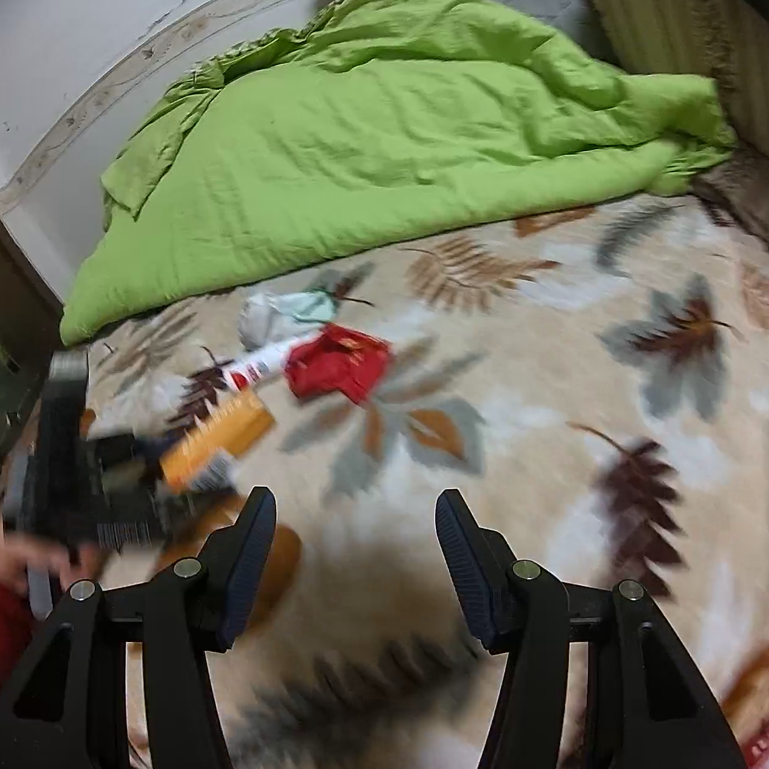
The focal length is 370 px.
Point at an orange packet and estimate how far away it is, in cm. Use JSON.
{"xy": [204, 455], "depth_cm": 27.3}
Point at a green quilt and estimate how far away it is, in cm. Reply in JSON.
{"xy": [413, 112], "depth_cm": 42.2}
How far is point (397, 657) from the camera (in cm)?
15.7
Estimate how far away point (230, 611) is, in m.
0.064
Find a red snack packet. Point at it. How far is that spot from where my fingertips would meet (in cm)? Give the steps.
Where the fingertips would meet: pixel (357, 501), depth ≈ 12.9 cm
Red snack packet: pixel (346, 362), depth ≈ 29.6 cm
Forward = object depth - fingertip depth = 29.6 - 12.9 = 16.7 cm
Right of the fingertips ≈ -0.8 cm
Down from the fingertips ≈ -6.6 cm
Straight-line distance = √(forward² + right² + down²) = √(16.7² + (-0.8)² + (-6.6)²) = 18.0 cm
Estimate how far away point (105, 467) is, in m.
0.240
